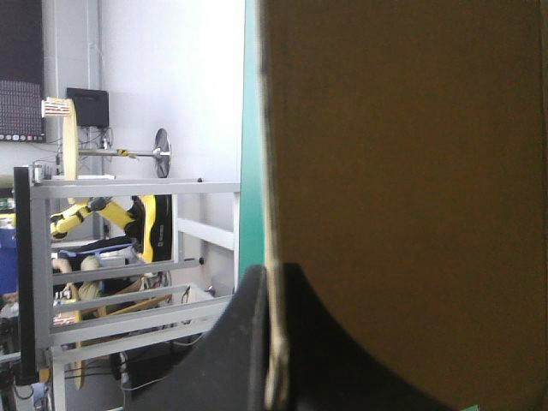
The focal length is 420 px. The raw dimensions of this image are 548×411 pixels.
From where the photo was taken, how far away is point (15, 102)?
4.712m

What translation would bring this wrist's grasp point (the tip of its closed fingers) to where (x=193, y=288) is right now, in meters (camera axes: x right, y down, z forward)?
(-0.498, 0.643, 2.634)

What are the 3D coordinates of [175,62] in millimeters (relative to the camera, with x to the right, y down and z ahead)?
(-769, -992, 3463)

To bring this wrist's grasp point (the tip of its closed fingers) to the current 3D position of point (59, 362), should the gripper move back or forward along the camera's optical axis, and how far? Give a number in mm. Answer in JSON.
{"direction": "forward", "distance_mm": 1523}

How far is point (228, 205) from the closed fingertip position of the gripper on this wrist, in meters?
2.549

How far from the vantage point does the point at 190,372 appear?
6.9 cm

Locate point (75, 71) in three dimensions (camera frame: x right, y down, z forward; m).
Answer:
(-2.332, -1.356, 5.121)

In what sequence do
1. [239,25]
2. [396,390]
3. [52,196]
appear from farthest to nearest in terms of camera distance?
[239,25] > [52,196] > [396,390]

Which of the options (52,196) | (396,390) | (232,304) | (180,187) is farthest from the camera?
(180,187)

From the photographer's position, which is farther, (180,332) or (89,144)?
(89,144)

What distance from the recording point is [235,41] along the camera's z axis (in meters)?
2.619

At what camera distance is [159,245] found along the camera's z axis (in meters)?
3.476

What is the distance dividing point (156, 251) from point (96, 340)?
155.7cm

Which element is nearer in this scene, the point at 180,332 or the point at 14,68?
the point at 180,332

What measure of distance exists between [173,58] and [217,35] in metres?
0.815

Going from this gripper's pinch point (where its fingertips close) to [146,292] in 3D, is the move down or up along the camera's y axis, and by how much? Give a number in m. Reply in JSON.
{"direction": "down", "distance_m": 0.706}

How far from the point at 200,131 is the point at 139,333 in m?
1.521

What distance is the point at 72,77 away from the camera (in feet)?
16.755

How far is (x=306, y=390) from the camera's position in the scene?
63 millimetres

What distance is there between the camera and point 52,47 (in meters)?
4.949

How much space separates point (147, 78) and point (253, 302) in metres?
4.270

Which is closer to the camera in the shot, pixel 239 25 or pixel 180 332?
pixel 180 332

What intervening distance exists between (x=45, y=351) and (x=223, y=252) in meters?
1.247

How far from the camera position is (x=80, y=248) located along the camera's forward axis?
3.762m

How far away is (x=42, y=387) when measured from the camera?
5.633ft

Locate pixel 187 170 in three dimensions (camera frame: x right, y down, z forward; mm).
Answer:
(-651, -107, 3309)
